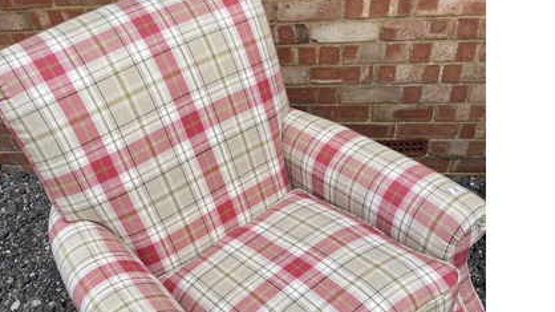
Say which is more distant from the camera: the seat cushion at column 310, row 310 or the brick at column 345, row 31. the brick
What's the z-distance of point column 424, row 0 from the camera? about 2.10 m
whether the padded chair back at column 154, row 114 is farther from the viewer than point column 405, row 15
True or false? false
Estimate depth: point column 92, row 156. about 1.73 m
Camera distance of point column 100, row 173? about 1.75 m
how far the brick at column 345, row 31 from the seat cushion at column 310, row 310 about 0.89 m
